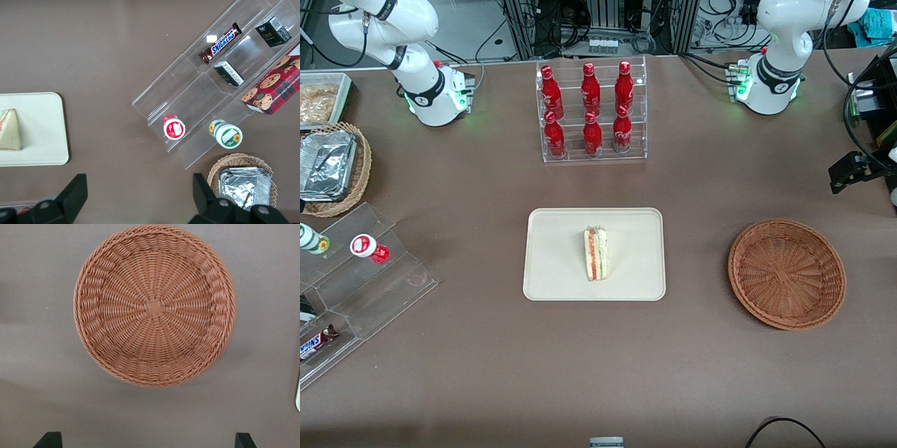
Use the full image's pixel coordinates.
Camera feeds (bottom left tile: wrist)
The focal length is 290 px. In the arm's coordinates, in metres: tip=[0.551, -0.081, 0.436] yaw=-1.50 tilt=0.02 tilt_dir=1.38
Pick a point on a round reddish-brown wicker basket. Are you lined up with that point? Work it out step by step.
Round reddish-brown wicker basket: at (154, 305)
Going straight down, the gripper lands at: (169, 335)
Error right in the picture ≈ -0.029 m
Error up in the picture ≈ 0.059 m
Picture right, in the arm's axes = (cos(yaw), sin(yaw)) = (cos(-1.50), sin(-1.50)) = (0.071, -0.997)
Picture up, in the arm's axes = (-sin(yaw), cos(yaw)) = (0.997, 0.071)
Move = error right * picture right + error up * picture up = -0.029 * (0.071, -0.997) + 0.059 * (0.997, 0.071) = (0.057, 0.033) m
Target = tip + move = (0.551, -0.081) + (0.057, 0.033) = (0.608, -0.048) m
Length of the move = sqrt(0.057^2 + 0.033^2) = 0.066 m
Lined up (within 0.02 m)? 0.066 >= 0.02, so no
